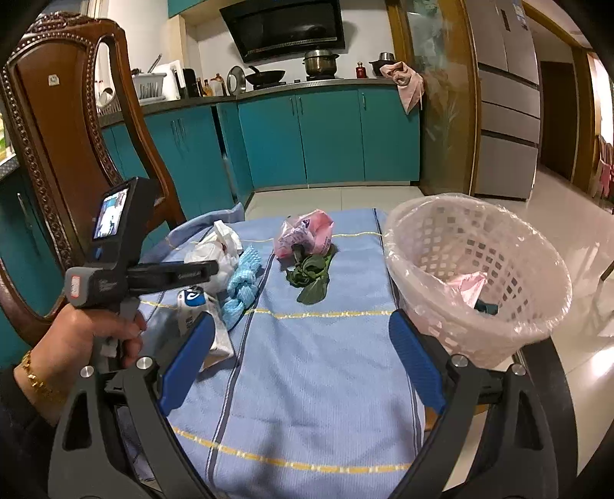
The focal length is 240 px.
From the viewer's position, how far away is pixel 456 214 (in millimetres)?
338

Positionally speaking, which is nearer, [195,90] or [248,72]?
[195,90]

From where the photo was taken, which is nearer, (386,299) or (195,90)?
(386,299)

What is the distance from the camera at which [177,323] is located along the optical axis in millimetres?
266

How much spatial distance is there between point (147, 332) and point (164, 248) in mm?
209

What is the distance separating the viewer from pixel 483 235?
326 millimetres

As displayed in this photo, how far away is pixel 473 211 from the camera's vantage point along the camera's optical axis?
0.32 metres

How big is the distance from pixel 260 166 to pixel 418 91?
1.25 metres

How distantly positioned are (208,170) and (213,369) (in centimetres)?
117.2

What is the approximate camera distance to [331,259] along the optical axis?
328 millimetres

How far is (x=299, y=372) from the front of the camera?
7.55 inches

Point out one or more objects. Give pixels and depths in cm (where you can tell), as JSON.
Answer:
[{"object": "pale lined basket", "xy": [453, 230], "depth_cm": 35.1}, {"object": "blue tablecloth", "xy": [307, 403], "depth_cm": 16.5}, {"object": "carved wooden chair", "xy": [58, 127]}, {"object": "leaves", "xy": [311, 276], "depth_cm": 29.0}, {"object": "white bag", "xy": [215, 250], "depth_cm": 28.5}]

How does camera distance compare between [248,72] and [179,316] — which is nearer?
[179,316]

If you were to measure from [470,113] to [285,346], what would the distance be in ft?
3.58

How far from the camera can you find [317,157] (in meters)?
1.59

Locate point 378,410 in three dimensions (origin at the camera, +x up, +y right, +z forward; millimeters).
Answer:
(-128, 59, 149)

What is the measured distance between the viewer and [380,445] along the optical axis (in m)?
0.12

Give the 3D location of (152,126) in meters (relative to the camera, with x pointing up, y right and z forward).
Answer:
(0.486, -0.594, 0.692)
